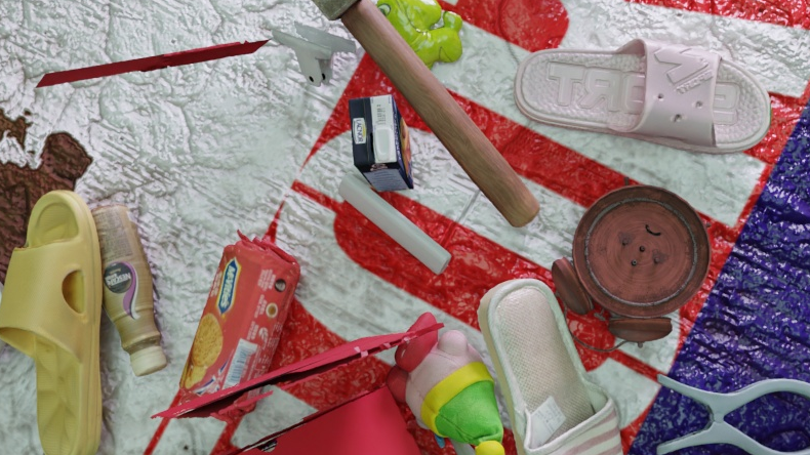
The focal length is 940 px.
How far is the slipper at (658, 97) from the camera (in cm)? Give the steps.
Edge pixels: (518, 66), (770, 113)
Physical size parallel to the image plane ≈ 23.9 cm
Size in pixels = √((770 - 518)² + (113 - 66)²) = 256 px
Distance from the camera = focal length · physical size / size in pixels = 940 · 23.9 / 256 = 87.8 cm
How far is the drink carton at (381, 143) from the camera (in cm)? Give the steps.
Edge pixels: (377, 96), (385, 192)
Physical size parallel to the image plane ≈ 8.9 cm
Size in pixels = √((385 - 377)² + (192 - 96)²) = 96 px
Distance from the camera = focal length · physical size / size in pixels = 940 · 8.9 / 96 = 87.1 cm
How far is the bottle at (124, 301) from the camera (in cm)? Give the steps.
Edge pixels: (113, 204), (143, 375)
Physical size parallel to the image plane ≈ 16.9 cm
Size in pixels = √((143 - 113)² + (375 - 204)²) = 174 px
Distance from the camera = focal length · physical size / size in pixels = 940 · 16.9 / 174 = 91.3 cm
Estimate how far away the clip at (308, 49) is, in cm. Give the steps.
Edge pixels: (272, 26), (330, 79)
Physical size parallel to the image plane ≈ 7.7 cm
Size in pixels = √((330 - 272)² + (79 - 26)²) = 79 px
Distance from the camera = focal length · physical size / size in pixels = 940 · 7.7 / 79 = 91.6 cm
